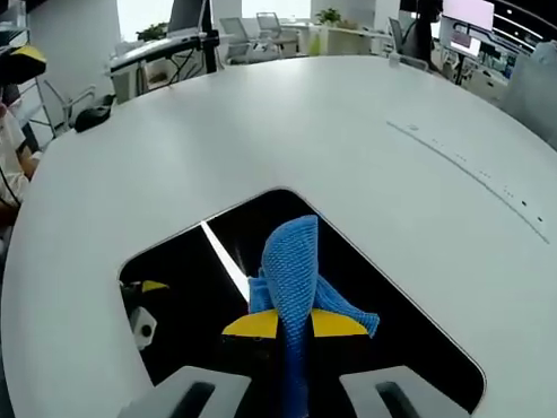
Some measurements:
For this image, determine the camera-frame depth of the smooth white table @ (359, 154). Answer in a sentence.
Seen from the camera, the smooth white table @ (359, 154) lies at a depth of 9.8 inches.
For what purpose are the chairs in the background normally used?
They are normally used for sitting.
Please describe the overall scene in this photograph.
A gripper with yellow-tipped fingers holds a bunched blue cloth above a glossy black panel with rounded corners, which lies on a white tabletop. Behind the table is a bright office area with chairs, desks and screens. Part of a person is visible at the left edge.
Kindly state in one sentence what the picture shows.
The picture shows a gripper holding a blue cloth over a dark, reflective surface on a white table in an office-like room.
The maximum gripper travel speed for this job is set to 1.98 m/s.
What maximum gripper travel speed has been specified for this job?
1.98 m/s
